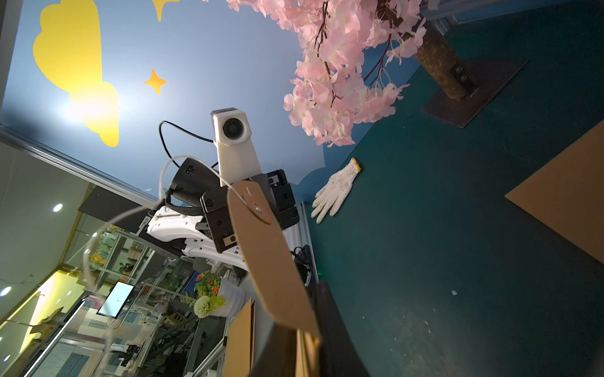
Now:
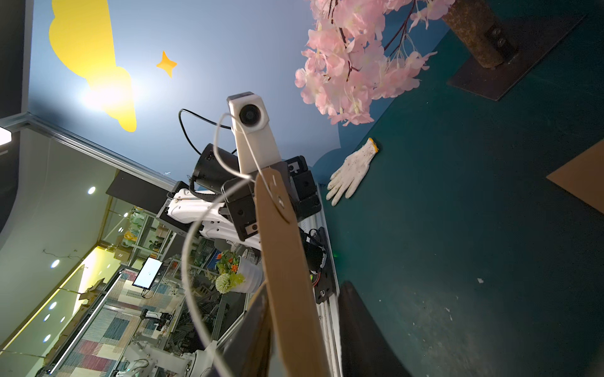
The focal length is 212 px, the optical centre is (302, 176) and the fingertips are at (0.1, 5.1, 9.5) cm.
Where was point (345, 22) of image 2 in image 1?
[329, 56]
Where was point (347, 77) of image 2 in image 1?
[331, 104]
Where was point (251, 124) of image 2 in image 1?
[234, 137]
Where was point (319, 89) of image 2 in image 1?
[306, 113]
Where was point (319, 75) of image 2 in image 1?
[306, 100]
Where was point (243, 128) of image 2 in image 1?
[226, 140]
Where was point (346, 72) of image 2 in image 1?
[330, 99]
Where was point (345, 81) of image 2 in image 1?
[330, 107]
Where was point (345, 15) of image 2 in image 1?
[329, 51]
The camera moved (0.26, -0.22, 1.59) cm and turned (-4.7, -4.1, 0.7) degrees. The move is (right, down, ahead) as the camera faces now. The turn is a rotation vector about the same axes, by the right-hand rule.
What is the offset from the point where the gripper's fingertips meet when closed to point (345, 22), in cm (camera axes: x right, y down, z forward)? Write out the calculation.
Match in image 1: (329, 56)
Lens distortion: small
Corrected for the turn = (329, 56) rotated by (4.7, 4.1, -0.7) degrees = (345, 30)
Shift in y = 30 - 22 = 8 px, too small to triangulate
Depth by eye ≈ 23.0 cm
Right of the camera ≈ 4.7 cm
Down from the camera ≈ -15.6 cm
Offset = (right, down, depth) - fingertips = (4.7, -15.6, 23.0) - (0.1, 5.1, 9.5) = (4.6, -20.7, 13.5) cm
Would the fingertips close on that exact spot? no
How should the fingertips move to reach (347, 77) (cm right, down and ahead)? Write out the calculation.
Match in image 1: (331, 104)
Lens distortion: small
Corrected for the turn = (331, 104) rotated by (4.7, 4.1, -0.7) degrees = (347, 82)
Shift in y = 82 - 77 = 5 px, too small to triangulate
Depth by eye ≈ 25.7 cm
Right of the camera ≈ 5.5 cm
Down from the camera ≈ -11.1 cm
Offset = (right, down, depth) - fingertips = (5.5, -11.1, 25.7) - (0.1, 5.1, 9.5) = (5.4, -16.2, 16.2) cm
Would the fingertips close on that exact spot? no
